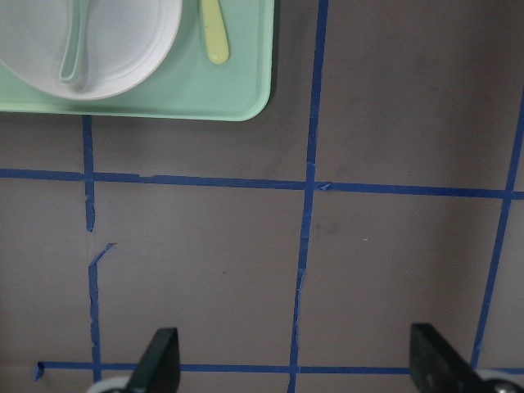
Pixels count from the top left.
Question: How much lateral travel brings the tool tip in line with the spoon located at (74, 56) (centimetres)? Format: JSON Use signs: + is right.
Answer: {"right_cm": -20.6}

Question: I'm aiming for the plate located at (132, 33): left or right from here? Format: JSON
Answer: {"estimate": "left"}

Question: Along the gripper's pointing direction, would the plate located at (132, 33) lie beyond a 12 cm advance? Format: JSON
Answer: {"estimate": true}

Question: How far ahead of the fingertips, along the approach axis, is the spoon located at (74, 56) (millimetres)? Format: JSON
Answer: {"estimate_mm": 241}

